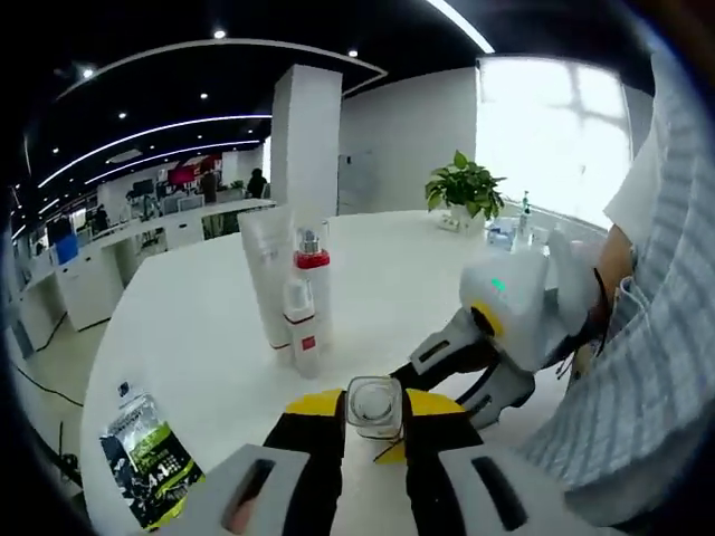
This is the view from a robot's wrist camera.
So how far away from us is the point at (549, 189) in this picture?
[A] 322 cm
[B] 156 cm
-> B
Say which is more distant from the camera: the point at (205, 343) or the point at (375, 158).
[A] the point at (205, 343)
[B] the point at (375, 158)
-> B
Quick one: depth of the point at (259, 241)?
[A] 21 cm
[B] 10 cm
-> A
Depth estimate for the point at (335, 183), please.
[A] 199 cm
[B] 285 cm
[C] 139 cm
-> B
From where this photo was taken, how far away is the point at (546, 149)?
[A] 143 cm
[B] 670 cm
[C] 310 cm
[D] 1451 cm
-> A
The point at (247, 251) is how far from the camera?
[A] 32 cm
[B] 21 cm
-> B
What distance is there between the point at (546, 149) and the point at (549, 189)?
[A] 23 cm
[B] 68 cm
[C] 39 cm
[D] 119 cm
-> C
